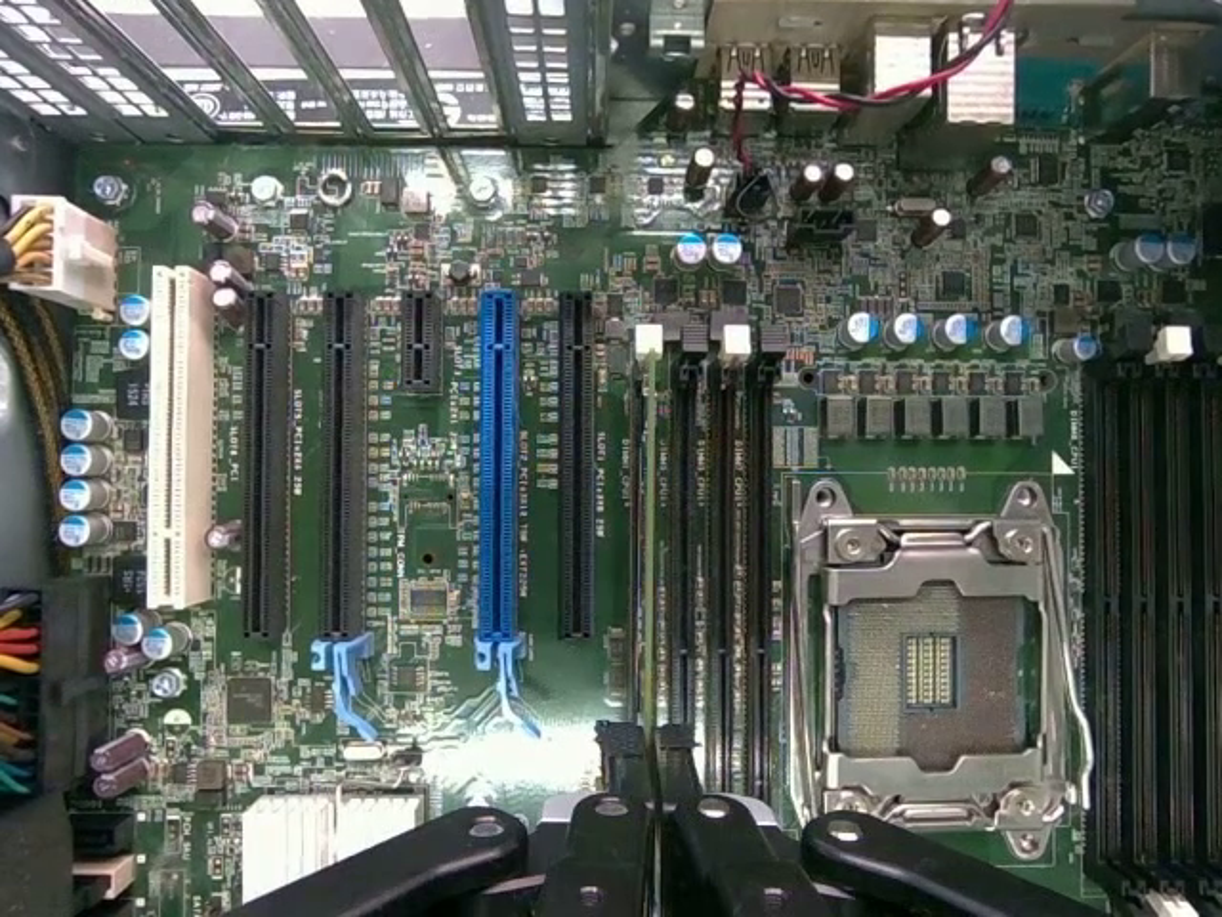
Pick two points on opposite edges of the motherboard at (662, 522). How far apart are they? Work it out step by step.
Physical size ≈ 27.1 cm
Endpoints: (69, 528), (1085, 518)
Apparent size = √((1085 - 69)² + (528 - 518)²) = 1016 px
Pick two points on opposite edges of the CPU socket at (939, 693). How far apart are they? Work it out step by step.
Physical size ≈ 8.3 cm
Endpoints: (938, 827), (941, 517)
Apparent size = √((941 - 938)² + (827 - 517)²) = 310 px
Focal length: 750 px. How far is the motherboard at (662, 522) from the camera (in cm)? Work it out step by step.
Depth = focal length · physical size / apparent size = 750 · 27.1 / 1016 = 20.0 cm
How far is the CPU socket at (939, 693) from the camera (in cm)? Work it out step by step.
Depth = focal length · physical size / apparent size = 750 · 8.3 / 310 = 20.1 cm
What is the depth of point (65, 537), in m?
0.190
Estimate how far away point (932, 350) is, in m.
0.207
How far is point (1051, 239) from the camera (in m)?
0.209
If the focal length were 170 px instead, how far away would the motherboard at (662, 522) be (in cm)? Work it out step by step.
Depth = focal length · physical size / apparent size = 170 · 27.1 / 1016 = 4.5 cm
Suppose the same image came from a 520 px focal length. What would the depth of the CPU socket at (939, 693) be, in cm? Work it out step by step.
Depth = focal length · physical size / apparent size = 520 · 8.3 / 310 = 13.9 cm
